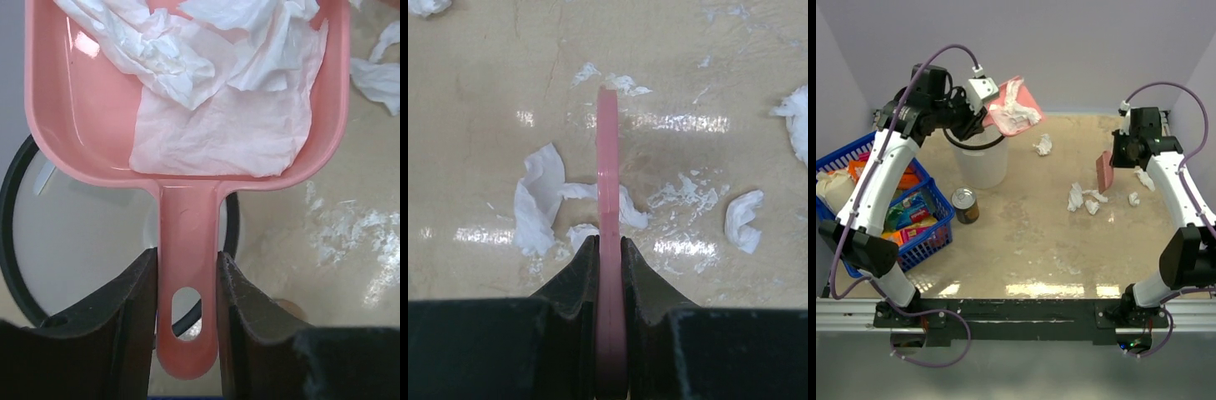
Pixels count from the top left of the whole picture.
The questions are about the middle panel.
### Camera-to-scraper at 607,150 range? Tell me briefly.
Its depth is about 5.7 in.

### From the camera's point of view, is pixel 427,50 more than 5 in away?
yes

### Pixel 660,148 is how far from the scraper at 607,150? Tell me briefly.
Close to 6.8 in.

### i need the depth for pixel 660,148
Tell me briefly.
Roughly 12.1 in from the viewpoint.

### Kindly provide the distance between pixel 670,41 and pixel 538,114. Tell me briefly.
Roughly 5.4 in in a straight line.

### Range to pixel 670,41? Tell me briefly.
Its depth is about 11.4 in.

